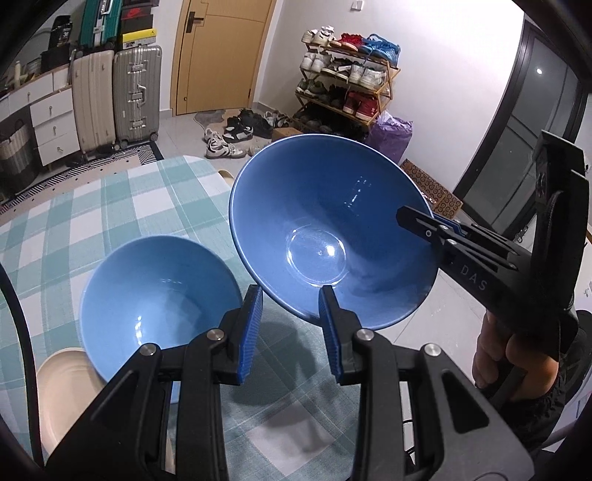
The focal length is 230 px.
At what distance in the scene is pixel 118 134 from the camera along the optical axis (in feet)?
4.779

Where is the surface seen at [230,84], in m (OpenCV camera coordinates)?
(-0.787, -1.928, 2.469)

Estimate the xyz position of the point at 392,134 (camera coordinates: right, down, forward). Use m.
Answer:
(0.735, -0.690, 1.413)

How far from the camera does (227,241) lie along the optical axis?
446 mm

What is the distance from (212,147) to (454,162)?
81.43 inches

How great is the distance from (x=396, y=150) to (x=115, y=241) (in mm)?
1810

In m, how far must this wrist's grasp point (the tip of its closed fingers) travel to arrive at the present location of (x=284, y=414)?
0.254

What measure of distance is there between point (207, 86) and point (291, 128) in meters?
1.357

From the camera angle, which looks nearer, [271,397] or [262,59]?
[271,397]

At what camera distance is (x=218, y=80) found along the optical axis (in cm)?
231.7

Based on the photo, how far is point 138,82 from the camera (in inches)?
49.06

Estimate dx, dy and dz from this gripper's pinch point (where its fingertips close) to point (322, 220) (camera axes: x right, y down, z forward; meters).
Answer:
(0.035, -0.045, 0.112)

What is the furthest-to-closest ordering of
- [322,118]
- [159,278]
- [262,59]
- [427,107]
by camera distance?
[262,59] → [322,118] → [427,107] → [159,278]

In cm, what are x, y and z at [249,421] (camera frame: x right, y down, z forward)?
(-5.7, 26.6, 22.6)

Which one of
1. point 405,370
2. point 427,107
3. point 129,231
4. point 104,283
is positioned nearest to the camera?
point 405,370

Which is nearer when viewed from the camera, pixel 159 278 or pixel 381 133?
pixel 159 278

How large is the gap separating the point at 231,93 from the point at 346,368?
10.638 feet

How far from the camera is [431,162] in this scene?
5.274ft

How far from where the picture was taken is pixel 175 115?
2.354 m

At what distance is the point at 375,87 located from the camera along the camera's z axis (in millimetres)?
1404

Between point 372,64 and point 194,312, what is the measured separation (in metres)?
2.016

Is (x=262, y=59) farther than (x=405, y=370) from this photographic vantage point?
Yes

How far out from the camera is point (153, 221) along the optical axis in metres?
0.434

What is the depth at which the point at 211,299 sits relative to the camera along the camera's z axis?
11.46 inches

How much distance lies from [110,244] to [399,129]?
5.588 feet

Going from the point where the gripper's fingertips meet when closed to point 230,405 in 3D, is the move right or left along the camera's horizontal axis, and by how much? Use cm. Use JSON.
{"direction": "left", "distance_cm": 8.4}

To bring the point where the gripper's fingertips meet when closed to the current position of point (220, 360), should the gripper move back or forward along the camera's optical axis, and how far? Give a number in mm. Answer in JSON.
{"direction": "back", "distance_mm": 60}
